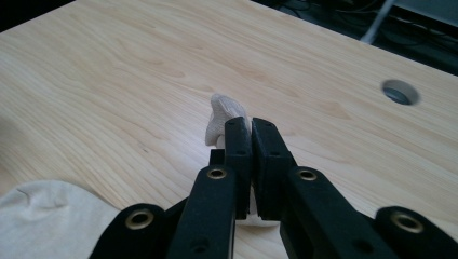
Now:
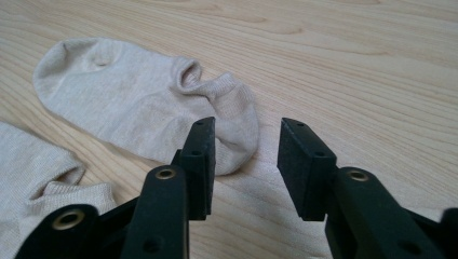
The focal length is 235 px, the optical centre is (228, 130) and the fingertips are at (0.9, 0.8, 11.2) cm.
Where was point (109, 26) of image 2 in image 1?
[150, 105]
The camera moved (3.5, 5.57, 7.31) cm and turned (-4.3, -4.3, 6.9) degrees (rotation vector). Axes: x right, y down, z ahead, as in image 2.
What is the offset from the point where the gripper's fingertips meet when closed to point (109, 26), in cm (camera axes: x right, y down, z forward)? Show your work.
Match in image 1: (150, 105)
Lens distortion: small
With the camera's turn undone = (150, 105) rotated by (4.3, 4.3, -6.9) degrees = (165, 96)
Disparity in y = 96 − 26 = 70 px
Pixels from centre = 96 − 130 = -34 px
Depth = (focal length × move down − pixels from centre × move ahead) / disparity = (235 × 5.57 − (-34) × 7.31) / 70 = (1308.95 − (-248.54)) / 70 = 1557.49 / 70 = 22.2 cm
Right of the camera = (x − centre x) × depth / focal length = (109 − 228) × 22.2 / 235 = -11.2 cm
Down from the camera = (y − centre y) × depth / focal length = (26 − 130) × 22.2 / 235 = -9.8 cm
From the fingertips = (right, down, depth) − fingertips = (-11.2, -9.8, 22.2) − (0.9, 0.8, 11.2) = (-12.1, -10.6, 11.0) cm
Between the fingers? no
